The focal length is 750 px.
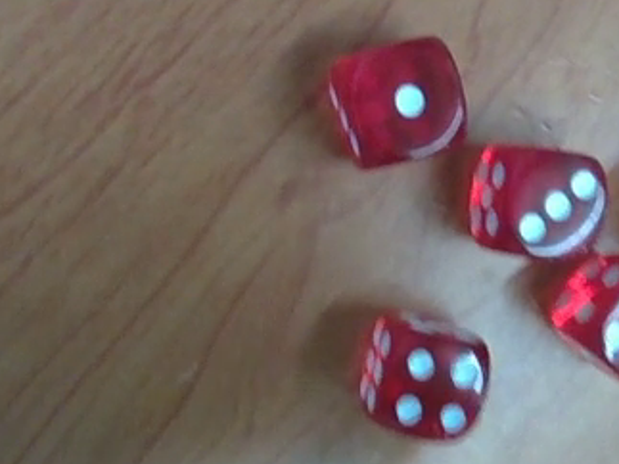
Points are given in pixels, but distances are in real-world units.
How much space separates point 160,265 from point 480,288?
0.051 m

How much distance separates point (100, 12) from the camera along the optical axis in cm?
11.0

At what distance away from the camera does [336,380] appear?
11.9 centimetres

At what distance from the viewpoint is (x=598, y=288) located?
0.368ft

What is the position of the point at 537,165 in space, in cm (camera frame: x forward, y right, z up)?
(10.4, 3.2, 0.9)

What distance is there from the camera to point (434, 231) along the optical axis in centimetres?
11.9

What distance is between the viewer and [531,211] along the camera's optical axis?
0.341 feet

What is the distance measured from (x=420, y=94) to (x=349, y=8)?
0.022m

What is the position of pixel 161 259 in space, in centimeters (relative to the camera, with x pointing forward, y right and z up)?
(11.4, -2.2, -0.4)

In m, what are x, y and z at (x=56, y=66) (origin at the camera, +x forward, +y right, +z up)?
(0.110, -0.035, 0.023)

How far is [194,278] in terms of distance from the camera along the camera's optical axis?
0.378 feet

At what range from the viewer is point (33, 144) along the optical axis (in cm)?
11.0

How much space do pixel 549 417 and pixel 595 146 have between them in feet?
0.152

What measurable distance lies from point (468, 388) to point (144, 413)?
5.0 centimetres

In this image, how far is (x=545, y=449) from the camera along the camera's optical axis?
0.125 metres

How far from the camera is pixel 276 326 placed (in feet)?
0.385

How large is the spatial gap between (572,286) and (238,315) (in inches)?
2.08
